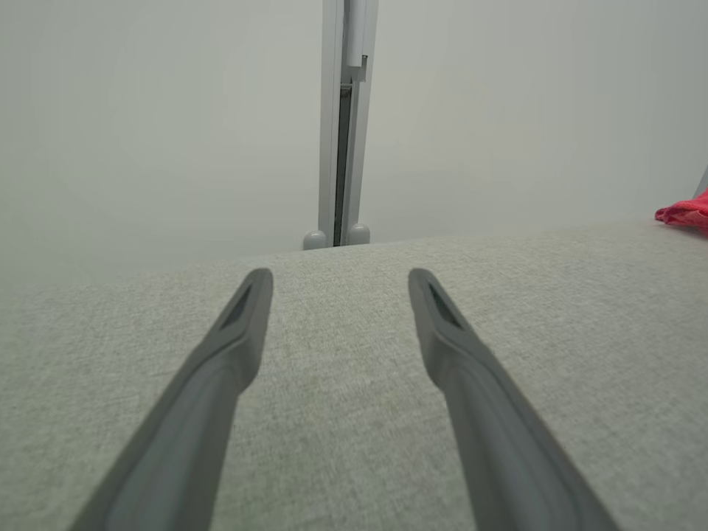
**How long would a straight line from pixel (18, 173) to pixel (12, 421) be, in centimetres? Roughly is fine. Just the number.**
45

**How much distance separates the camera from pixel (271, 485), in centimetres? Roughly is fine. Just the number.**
9

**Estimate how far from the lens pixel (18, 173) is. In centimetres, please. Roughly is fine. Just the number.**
41

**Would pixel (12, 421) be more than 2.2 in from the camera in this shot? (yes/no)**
yes

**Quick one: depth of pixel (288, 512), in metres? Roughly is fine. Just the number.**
0.09

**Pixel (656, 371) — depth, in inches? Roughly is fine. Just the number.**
5

